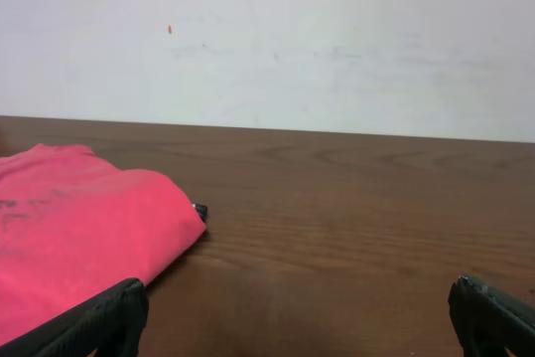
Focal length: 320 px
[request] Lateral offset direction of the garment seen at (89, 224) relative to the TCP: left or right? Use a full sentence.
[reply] Relative to the end effector, the garment seen at (89, 224) falls on the left.
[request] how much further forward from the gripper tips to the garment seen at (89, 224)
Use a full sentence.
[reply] The approach depth from the fingertips to the garment seen at (89, 224) is about 14.7 centimeters.
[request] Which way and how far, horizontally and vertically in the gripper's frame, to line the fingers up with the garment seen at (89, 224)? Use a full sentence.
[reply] To line the gripper up with the garment seen at (89, 224) in its own frame, it should move 17.2 centimeters to the left and 7.6 centimeters down.
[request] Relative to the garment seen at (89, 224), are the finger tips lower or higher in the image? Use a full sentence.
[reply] In the image, the finger tips appear lower than the garment seen at (89, 224).
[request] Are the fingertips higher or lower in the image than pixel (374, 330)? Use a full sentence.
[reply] In the image, the fingertips appear higher than pixel (374, 330).
